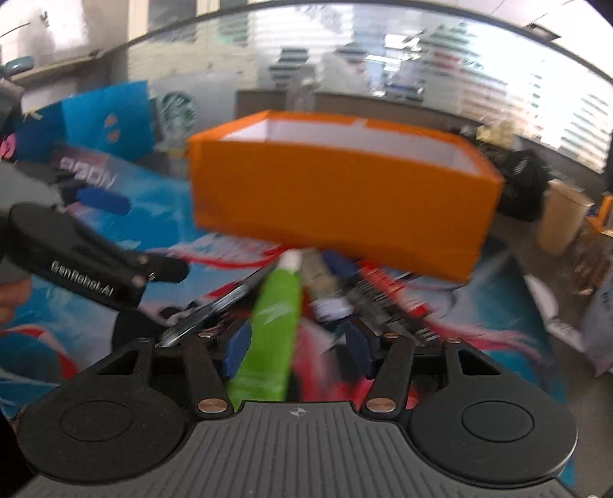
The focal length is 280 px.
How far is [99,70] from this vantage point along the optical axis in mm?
677

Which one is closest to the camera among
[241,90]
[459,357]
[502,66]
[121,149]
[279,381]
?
[459,357]

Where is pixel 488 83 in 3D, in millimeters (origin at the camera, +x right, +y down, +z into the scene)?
(354, -314, 365)

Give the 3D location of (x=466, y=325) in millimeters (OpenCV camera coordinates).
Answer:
(138, 57, 196)

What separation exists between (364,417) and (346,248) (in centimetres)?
20.8

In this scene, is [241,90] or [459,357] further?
[241,90]

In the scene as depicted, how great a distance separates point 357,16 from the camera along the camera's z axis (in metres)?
0.397

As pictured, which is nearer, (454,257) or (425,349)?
(425,349)

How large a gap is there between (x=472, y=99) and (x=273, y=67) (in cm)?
41.6

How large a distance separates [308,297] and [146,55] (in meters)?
0.880

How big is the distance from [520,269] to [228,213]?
333mm

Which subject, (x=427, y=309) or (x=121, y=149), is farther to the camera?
(x=121, y=149)

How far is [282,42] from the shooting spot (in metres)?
0.484

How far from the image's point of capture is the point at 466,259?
8.70 inches

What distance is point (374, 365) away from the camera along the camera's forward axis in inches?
3.45

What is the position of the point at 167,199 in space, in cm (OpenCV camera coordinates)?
(-18.4, -7.9, 37.7)

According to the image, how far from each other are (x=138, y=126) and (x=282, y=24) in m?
0.401

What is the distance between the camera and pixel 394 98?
1.530ft

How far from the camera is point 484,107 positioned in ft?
1.291

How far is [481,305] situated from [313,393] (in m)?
0.168

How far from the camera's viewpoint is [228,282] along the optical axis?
9.39 inches

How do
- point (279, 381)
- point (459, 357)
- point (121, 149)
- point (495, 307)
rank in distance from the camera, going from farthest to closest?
1. point (121, 149)
2. point (495, 307)
3. point (279, 381)
4. point (459, 357)

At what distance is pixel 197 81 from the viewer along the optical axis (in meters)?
0.340
